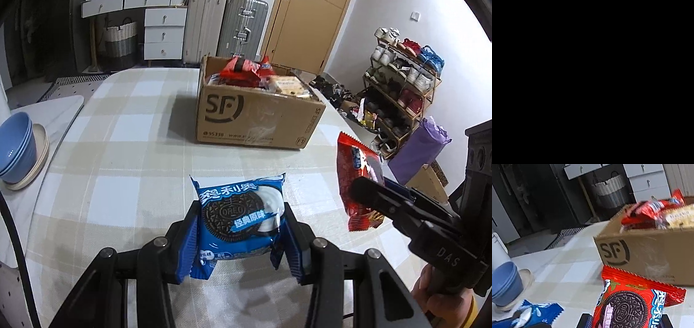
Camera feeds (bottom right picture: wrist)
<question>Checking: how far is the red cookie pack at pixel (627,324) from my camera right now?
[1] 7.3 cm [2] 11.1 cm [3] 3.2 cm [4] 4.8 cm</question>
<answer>[2]</answer>
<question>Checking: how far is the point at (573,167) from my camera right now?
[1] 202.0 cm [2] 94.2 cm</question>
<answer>[1]</answer>
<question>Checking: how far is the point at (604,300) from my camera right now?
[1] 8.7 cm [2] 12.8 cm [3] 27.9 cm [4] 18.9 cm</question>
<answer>[2]</answer>
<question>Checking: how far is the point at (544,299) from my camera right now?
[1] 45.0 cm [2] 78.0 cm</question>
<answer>[1]</answer>
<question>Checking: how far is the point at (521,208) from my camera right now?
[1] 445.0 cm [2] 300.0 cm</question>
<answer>[2]</answer>
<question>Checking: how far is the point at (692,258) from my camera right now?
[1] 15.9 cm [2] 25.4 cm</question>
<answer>[2]</answer>
